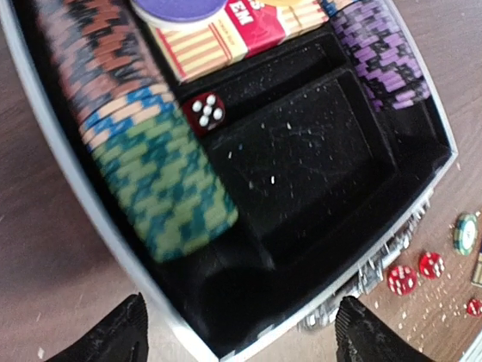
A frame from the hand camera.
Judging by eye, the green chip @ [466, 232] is 20.9 cm from the camera.
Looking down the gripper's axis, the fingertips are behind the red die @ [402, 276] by 6.4 cm.
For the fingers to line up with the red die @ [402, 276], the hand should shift 11.5 cm right.
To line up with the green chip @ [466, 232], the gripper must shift right.
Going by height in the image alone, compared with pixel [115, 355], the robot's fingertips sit higher.
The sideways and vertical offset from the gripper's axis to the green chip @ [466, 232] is 21.1 cm right and 5.8 cm down.
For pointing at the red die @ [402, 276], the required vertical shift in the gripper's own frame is down.
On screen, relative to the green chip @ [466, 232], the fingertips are lower.
